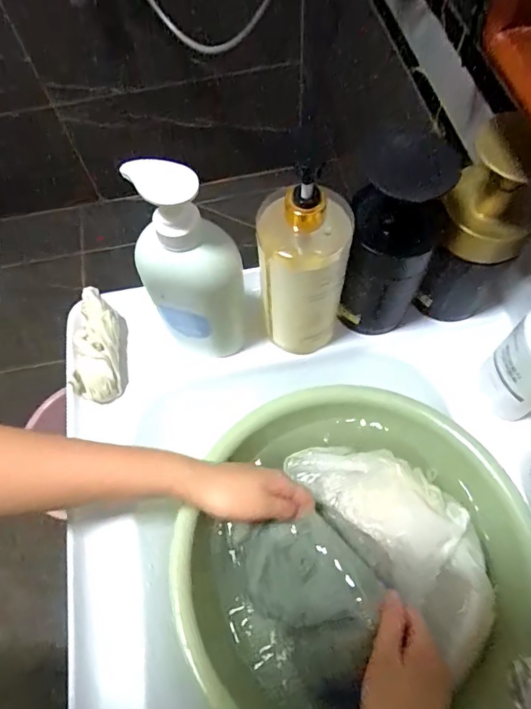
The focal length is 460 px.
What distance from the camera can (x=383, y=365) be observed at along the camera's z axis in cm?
50.0

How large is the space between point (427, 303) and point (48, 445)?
1.226 ft

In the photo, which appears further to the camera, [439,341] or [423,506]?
[439,341]

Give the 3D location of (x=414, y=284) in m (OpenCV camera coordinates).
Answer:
(0.148, -0.070, 0.461)

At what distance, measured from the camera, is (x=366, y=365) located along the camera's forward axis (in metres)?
0.500

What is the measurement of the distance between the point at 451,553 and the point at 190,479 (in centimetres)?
25.5

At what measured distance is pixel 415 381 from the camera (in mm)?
499

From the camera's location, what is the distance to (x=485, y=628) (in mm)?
392

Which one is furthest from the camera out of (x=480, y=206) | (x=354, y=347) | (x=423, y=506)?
(x=354, y=347)

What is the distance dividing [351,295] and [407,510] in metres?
0.214

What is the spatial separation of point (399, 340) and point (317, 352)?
8.8 centimetres

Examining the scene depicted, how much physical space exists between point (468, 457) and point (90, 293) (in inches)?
16.66

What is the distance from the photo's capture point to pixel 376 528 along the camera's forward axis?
44.0cm

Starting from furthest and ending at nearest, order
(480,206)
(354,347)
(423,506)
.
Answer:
1. (354,347)
2. (423,506)
3. (480,206)

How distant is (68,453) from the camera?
0.339m

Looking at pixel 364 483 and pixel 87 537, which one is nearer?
pixel 87 537

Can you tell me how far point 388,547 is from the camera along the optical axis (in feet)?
1.404

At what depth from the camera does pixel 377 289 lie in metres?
0.459

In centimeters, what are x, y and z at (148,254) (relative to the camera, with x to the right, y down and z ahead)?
(-9.4, -8.0, 37.4)

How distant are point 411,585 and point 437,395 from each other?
19.0cm

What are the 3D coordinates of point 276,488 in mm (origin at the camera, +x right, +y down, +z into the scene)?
(10, 112, 389)

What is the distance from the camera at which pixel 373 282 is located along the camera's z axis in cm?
45.2

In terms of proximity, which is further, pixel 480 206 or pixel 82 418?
pixel 82 418
